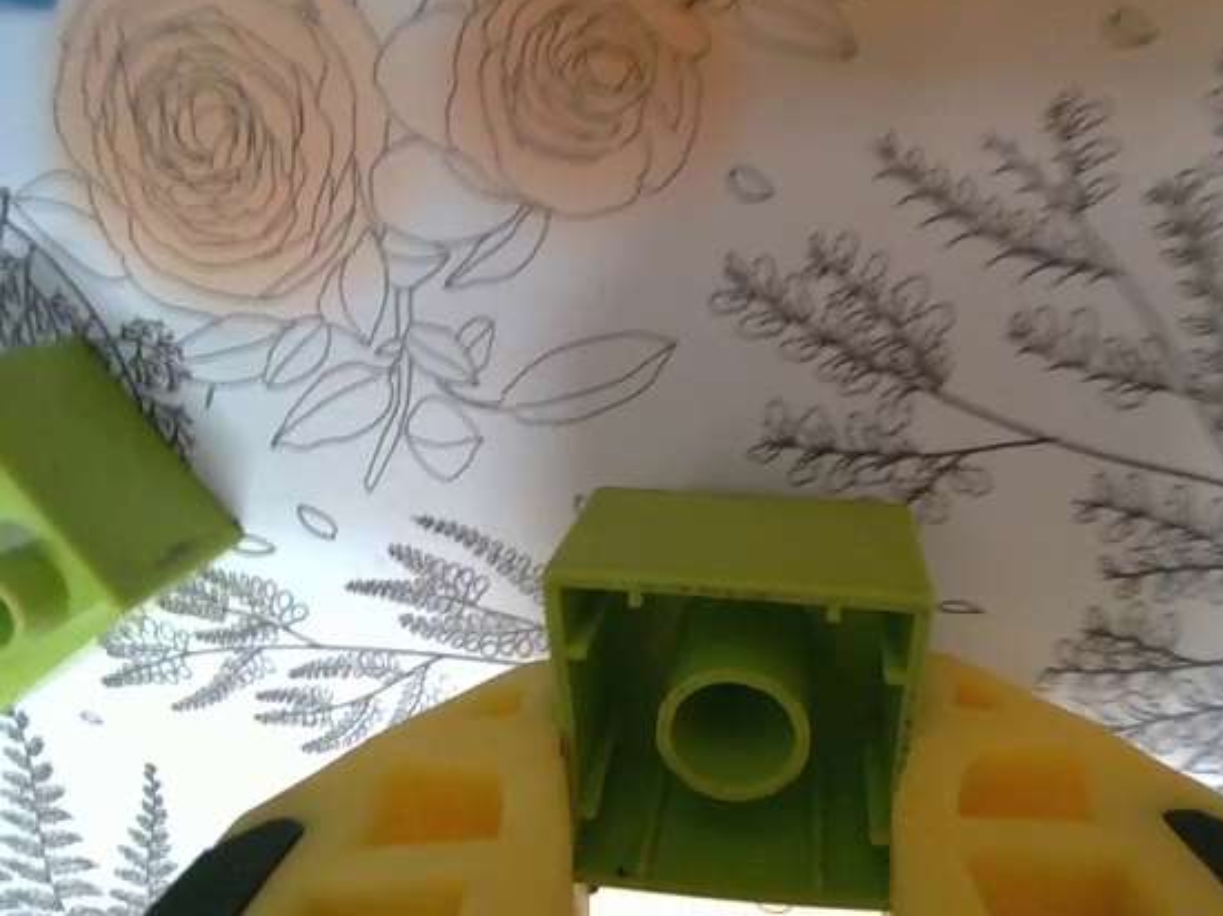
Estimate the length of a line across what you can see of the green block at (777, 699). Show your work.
Physical size ~ 3.2 cm
Opposite edges: (560, 690), (913, 706)
Apparent size = sqrt((913 - 560)**2 + (706 - 690)**2) = 353 px
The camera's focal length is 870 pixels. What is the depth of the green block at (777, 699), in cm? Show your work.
Distance = focal length * physical size / apparent size = 870 * 3.2 / 353 = 7.9 cm
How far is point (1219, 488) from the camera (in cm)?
8.8
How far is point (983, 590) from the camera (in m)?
0.09
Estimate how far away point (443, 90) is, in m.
0.09
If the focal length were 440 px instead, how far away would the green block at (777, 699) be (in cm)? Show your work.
Distance = focal length * physical size / apparent size = 440 * 3.2 / 353 = 4.0 cm
